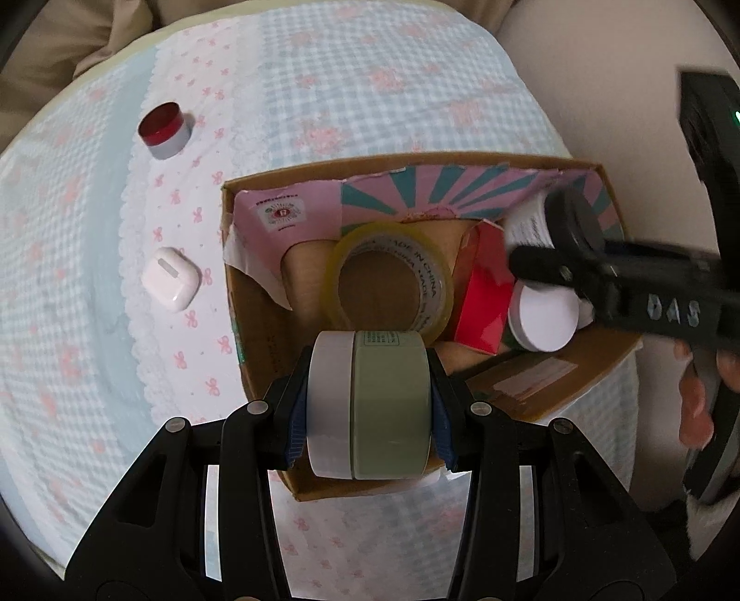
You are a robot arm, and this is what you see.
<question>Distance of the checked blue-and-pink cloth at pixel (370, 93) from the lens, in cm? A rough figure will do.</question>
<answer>28 cm.</answer>
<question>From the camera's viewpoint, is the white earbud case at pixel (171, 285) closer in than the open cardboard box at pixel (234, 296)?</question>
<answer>No.</answer>
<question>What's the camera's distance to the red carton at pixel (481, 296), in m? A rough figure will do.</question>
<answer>0.21 m.</answer>
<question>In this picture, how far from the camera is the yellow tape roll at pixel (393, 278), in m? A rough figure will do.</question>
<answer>0.24 m.</answer>
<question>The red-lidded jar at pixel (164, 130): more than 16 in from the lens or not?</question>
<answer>No.</answer>
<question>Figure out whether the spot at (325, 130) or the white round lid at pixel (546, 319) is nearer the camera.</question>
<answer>The white round lid at pixel (546, 319).</answer>
